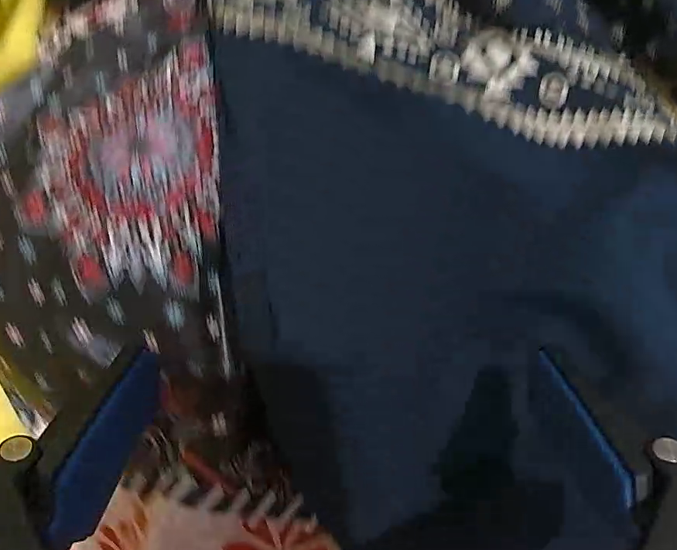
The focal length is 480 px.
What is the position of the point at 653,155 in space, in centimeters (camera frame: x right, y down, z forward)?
(13.4, -4.7, 16.6)

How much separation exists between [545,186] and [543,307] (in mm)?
45

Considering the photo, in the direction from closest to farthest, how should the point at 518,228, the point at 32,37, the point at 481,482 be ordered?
the point at 481,482
the point at 518,228
the point at 32,37

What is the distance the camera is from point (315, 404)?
13.3 cm

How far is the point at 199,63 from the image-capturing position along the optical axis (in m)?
0.169

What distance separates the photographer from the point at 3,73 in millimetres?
171

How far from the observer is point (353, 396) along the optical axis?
13.3 centimetres

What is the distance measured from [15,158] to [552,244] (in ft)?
0.671

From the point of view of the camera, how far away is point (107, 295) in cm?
15.2

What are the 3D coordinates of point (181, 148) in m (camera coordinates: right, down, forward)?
(-0.057, -0.044, 0.160)

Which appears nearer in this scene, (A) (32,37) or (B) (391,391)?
(B) (391,391)

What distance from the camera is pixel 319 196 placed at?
0.485 feet

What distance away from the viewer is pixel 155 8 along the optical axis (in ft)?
0.633

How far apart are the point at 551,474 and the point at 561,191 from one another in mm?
97

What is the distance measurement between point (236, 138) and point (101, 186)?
0.174 ft

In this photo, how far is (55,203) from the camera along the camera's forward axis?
15.3 centimetres

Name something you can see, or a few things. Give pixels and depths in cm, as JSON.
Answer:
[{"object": "large navy garment", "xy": [497, 247], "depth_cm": 14.7}]

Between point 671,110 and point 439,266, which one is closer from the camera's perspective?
point 439,266
